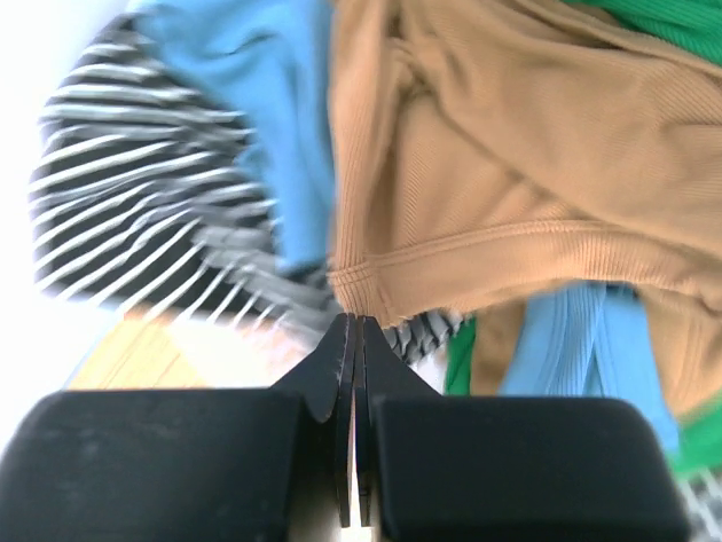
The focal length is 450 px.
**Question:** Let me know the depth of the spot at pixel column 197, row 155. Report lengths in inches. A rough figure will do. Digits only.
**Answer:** 8

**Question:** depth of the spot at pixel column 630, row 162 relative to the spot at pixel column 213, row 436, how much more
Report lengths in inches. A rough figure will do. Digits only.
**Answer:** 5

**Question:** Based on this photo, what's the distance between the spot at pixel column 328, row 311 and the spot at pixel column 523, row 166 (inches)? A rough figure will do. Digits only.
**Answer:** 4

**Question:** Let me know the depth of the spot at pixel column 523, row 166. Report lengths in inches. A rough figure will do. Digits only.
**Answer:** 7

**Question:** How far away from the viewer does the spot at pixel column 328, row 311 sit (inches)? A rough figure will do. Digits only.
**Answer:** 8

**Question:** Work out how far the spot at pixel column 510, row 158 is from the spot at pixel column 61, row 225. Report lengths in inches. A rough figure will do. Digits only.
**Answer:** 8

